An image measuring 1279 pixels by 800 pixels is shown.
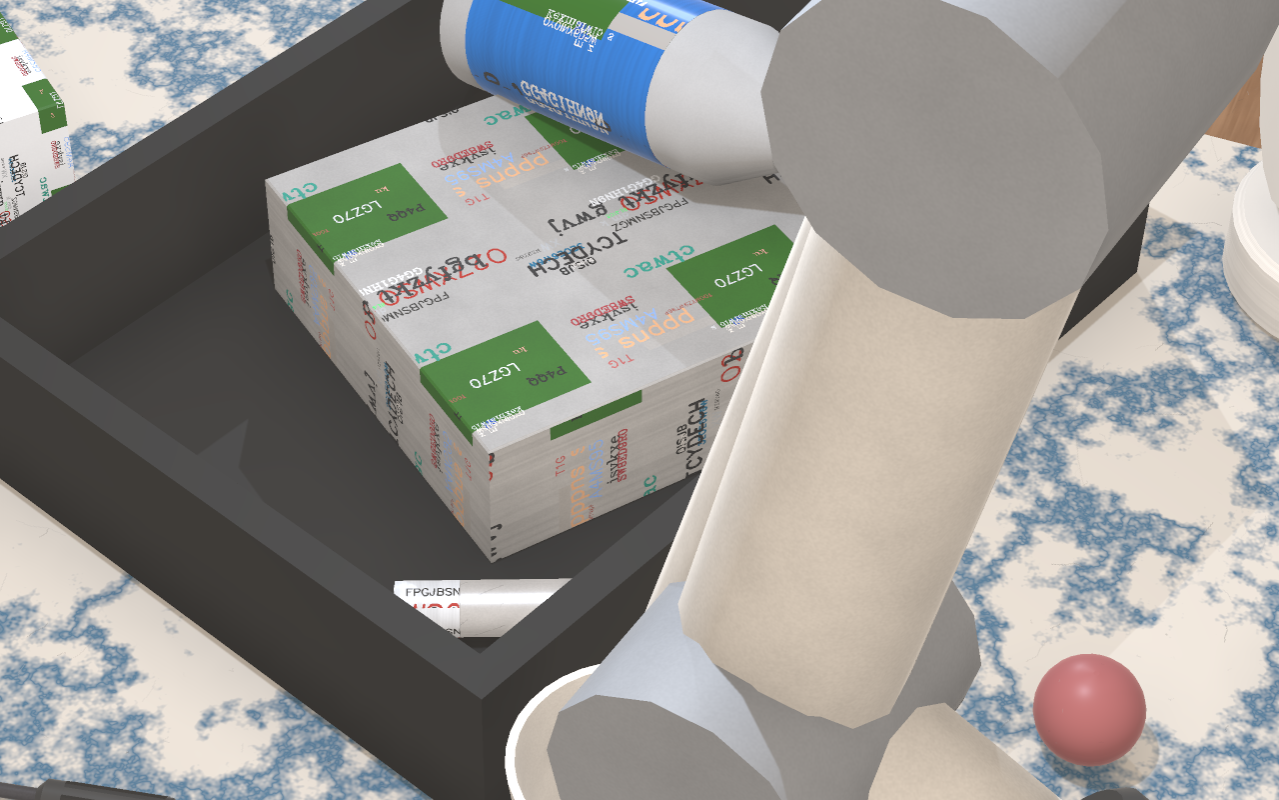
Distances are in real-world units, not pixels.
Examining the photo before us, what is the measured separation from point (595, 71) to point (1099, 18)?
698 millimetres

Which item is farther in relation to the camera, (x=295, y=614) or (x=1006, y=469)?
(x=1006, y=469)

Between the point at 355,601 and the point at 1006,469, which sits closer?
the point at 355,601

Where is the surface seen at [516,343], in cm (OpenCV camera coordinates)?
(-4.7, -2.1, 110.7)

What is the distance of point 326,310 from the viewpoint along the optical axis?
1.167 metres

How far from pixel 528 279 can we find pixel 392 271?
53mm

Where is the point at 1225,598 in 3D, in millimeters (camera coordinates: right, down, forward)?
(221, 75, 1106)

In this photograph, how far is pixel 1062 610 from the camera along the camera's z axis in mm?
1100

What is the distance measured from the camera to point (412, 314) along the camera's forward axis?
1.118 m

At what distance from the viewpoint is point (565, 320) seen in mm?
1117

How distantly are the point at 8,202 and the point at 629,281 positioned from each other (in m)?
0.281

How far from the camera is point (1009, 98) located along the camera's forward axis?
1.528ft

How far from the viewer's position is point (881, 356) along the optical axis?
52.3 cm

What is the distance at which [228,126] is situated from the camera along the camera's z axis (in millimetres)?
1187

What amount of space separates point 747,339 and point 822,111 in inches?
24.47

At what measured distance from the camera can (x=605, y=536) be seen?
111.9 centimetres

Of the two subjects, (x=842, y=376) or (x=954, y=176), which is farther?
(x=842, y=376)
